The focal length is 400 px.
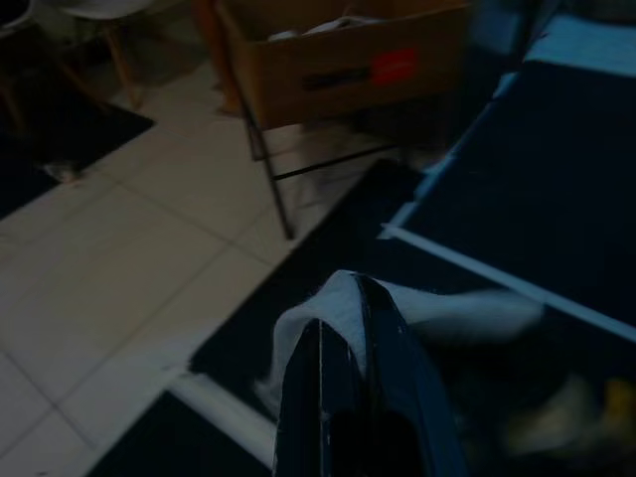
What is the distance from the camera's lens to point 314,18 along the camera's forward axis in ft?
3.203

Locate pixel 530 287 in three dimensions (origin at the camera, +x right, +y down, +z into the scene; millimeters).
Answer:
(494, 128, 945)

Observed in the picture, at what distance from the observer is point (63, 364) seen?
0.938m

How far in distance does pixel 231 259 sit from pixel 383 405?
3.484ft

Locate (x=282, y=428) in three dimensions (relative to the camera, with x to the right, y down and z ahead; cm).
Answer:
(-0.6, 3.3, 6.7)

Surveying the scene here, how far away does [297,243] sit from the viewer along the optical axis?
3.658ft

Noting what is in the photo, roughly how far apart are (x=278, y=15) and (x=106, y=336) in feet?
2.845

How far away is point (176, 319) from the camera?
3.220 ft

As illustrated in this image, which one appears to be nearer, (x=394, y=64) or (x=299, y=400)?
(x=299, y=400)

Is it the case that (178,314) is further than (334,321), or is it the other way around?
(178,314)

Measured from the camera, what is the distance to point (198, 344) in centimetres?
92.7

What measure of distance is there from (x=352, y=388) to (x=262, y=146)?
1.023 m

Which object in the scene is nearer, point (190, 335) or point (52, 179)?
point (190, 335)

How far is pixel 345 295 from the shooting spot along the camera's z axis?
0.311 feet

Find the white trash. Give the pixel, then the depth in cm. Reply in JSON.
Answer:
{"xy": [323, 313], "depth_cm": 8.8}

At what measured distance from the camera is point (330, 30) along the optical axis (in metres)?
0.746

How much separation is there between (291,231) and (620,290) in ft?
2.650

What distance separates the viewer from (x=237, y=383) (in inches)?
33.49
